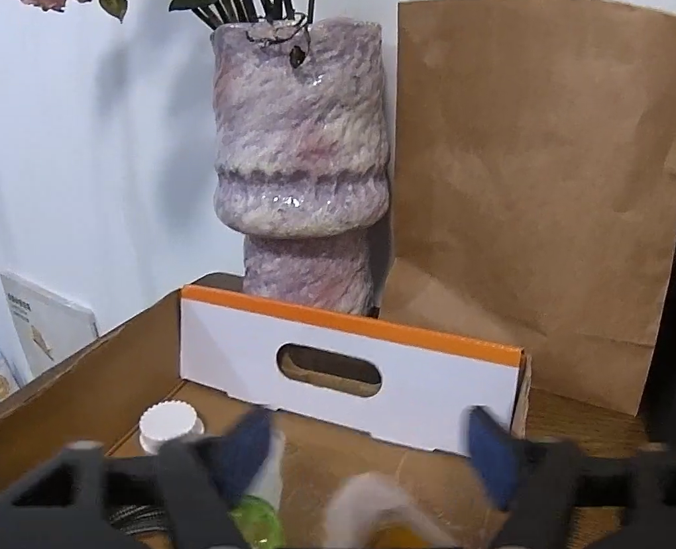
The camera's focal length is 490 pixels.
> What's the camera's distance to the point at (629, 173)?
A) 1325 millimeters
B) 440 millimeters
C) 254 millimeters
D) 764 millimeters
C
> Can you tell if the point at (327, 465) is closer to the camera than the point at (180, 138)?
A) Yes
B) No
A
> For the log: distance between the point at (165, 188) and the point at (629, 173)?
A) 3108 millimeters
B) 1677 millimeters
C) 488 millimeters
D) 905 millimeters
C
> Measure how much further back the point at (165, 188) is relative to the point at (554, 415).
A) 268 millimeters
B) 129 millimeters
A
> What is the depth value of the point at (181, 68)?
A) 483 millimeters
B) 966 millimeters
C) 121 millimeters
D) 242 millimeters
A
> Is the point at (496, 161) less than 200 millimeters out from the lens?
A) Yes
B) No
B
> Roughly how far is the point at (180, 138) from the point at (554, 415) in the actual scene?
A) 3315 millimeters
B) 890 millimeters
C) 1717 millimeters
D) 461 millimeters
D
